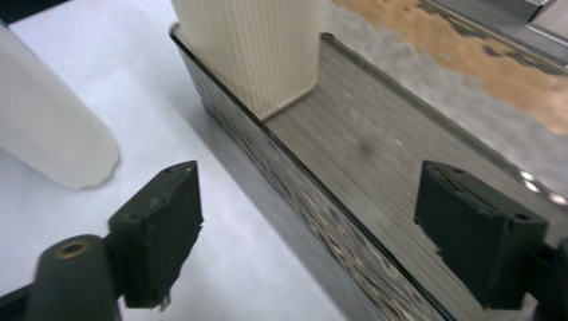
### Which sits in front relative to the camera, the white pump spout near (46, 126) or the surface at (152, 126)?
It's the white pump spout near (46, 126).

### What's the length of the vector from the cream bottle near (251, 46) to the white pump spout near (46, 126)? Round it.
Looks like 13 centimetres.

### What's the distance from my viewpoint to the cream bottle near (251, 46)? Round it.
Close to 18 centimetres.

### From where this photo was taken, how far away is the surface at (533, 252)? Round it.
Somewhere near 6 centimetres.

### Find the distance between the surface at (314, 221) and the surface at (245, 16). Round it.
Approximately 13 centimetres.

